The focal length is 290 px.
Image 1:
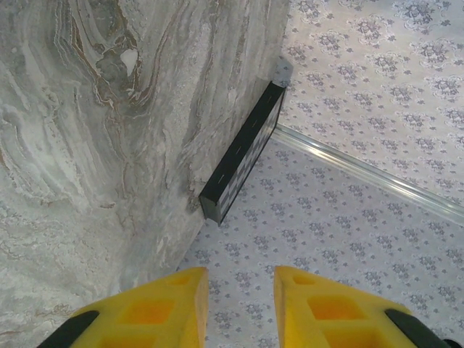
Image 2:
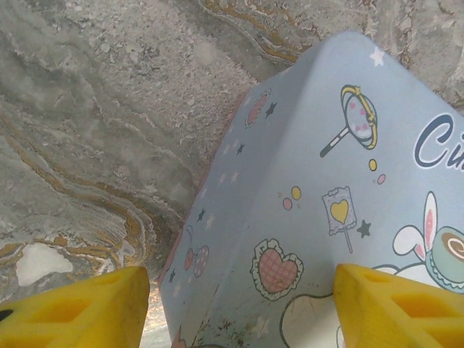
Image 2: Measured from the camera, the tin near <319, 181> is 90 millimetres away.
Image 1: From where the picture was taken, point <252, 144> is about 648 millimetres away.
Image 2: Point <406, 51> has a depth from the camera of 195 millimetres.
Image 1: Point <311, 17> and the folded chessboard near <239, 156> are 332 millimetres apart.
